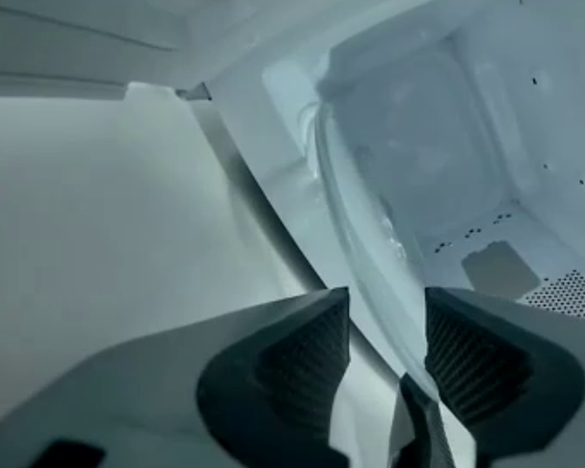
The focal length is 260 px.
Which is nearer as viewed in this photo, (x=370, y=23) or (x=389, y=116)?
(x=370, y=23)

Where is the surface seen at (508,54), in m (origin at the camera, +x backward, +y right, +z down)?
(-0.146, 0.197, -0.167)

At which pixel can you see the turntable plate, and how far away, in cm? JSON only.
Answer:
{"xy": [360, 252], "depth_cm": 14.0}

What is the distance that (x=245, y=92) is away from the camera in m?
0.11

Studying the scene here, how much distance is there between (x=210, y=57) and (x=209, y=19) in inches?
0.88

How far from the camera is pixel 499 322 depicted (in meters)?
0.06

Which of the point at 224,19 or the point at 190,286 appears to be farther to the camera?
the point at 190,286

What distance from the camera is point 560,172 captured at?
0.17 meters

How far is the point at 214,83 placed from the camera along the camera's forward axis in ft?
0.36

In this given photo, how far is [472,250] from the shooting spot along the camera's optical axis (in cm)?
30.4

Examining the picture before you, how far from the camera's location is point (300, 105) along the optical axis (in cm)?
13.7

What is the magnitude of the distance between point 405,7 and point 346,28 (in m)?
0.03

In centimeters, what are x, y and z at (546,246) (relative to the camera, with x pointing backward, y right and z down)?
(-21.4, 28.6, 3.6)

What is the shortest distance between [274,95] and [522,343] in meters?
0.13

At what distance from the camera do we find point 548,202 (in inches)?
8.47

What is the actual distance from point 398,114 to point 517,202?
228 millimetres

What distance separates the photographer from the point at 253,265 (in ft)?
0.47

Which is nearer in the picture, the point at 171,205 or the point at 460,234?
the point at 171,205
